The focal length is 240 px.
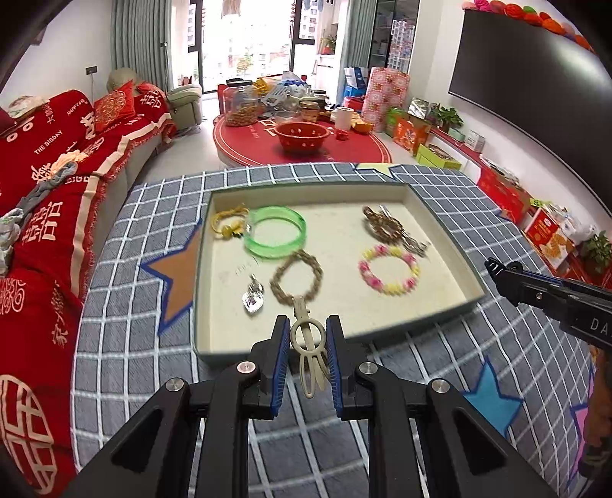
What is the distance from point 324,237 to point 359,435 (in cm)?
21.5

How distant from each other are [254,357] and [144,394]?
0.156 metres

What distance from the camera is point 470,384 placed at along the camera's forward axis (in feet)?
0.561

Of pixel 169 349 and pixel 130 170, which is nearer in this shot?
pixel 169 349

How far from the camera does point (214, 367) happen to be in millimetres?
175

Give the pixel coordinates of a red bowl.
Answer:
(302, 133)

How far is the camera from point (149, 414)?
0.050 metres

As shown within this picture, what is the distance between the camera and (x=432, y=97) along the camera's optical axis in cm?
188.8

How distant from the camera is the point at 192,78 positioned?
9.456ft

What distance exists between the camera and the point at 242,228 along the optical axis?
0.272 meters

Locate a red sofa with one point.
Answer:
(50,199)

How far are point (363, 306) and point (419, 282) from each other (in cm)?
8.1

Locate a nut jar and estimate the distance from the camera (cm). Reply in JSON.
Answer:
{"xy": [241, 101], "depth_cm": 99.7}

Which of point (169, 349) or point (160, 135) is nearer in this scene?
point (169, 349)

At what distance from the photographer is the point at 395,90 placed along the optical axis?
191.3 centimetres

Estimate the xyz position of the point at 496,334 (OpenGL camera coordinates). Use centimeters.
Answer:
(22.6, -8.6, -20.8)

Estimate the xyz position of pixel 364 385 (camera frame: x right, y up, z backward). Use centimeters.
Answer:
(2.0, -4.3, -7.3)

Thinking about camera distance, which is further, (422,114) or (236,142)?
(422,114)

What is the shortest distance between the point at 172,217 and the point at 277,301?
0.209 m

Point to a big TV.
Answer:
[535, 89]

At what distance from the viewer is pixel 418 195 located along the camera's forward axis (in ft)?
1.037
